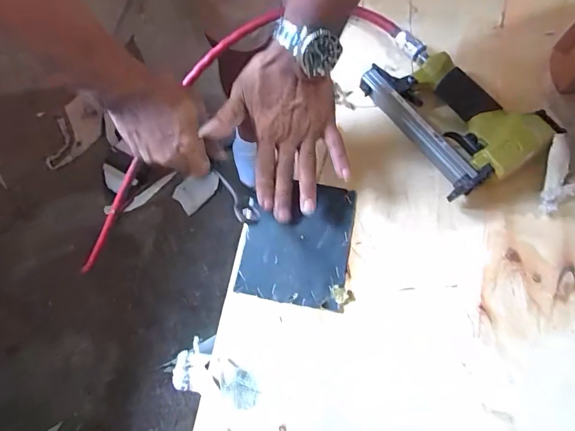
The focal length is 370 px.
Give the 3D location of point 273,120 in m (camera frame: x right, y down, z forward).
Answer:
(-0.014, -0.096, 0.374)

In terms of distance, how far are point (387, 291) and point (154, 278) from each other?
678 millimetres

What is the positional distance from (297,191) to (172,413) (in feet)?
2.225

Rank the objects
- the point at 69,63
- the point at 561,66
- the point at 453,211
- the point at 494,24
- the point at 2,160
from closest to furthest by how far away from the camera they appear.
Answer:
the point at 69,63
the point at 453,211
the point at 561,66
the point at 494,24
the point at 2,160

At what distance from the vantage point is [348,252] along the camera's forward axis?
40.3 centimetres

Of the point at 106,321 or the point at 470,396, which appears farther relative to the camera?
the point at 106,321

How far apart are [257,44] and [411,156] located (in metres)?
0.331

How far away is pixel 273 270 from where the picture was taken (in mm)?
395

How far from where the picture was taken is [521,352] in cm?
36.6

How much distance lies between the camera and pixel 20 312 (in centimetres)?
93.8

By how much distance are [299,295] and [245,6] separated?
1.428ft

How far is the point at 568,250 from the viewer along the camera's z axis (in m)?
0.406

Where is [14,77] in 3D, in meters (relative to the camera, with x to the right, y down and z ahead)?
(-0.773, -0.390, 1.048)

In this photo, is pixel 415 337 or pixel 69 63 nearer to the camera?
pixel 69 63

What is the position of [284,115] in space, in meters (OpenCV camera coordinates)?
(-0.003, -0.100, 0.372)

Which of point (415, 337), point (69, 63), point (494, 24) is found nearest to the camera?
point (69, 63)

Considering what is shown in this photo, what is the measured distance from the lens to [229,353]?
363 mm

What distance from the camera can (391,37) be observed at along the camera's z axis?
490mm

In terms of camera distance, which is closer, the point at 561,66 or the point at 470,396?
the point at 470,396

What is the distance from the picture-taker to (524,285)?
39.3cm

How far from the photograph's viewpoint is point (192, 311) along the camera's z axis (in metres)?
0.888

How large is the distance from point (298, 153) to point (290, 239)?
94 mm

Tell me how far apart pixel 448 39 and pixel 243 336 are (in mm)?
467
